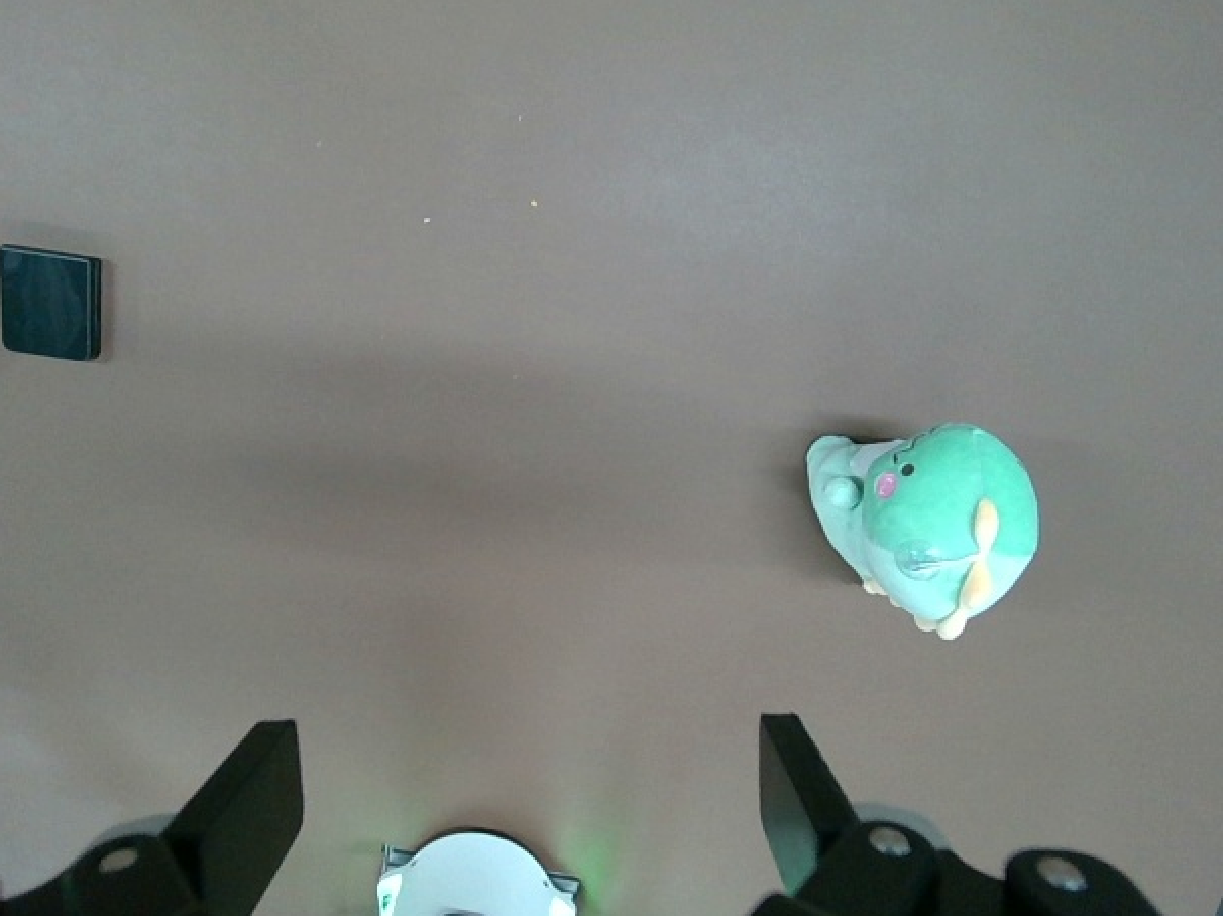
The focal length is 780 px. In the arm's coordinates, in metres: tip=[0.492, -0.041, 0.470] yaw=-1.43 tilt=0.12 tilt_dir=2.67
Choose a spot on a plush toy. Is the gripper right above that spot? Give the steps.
Plush toy: pixel (929, 513)
Where the gripper would land: (604, 393)
Gap right in the image ≈ 0.197 m
Gap up in the image ≈ -0.046 m
Image right, in the arm's axes = (cos(yaw), sin(yaw)) = (cos(-1.43), sin(-1.43)) = (0.140, -0.990)
Image up, in the arm's axes = (-sin(yaw), cos(yaw)) = (0.990, 0.140)
Move = gap right × image right + gap up × image up = 0.197 × (0.140, -0.990) + (-0.046) × (0.990, 0.140) = (-0.018, -0.201) m
Goal = tip + move = (0.492, -0.041) + (-0.018, -0.201) = (0.474, -0.242) m
Distance to move = √((-0.018)² + (-0.201)²) = 0.202 m
Lined up (within 0.02 m)? 0.202 ≥ 0.02, so no
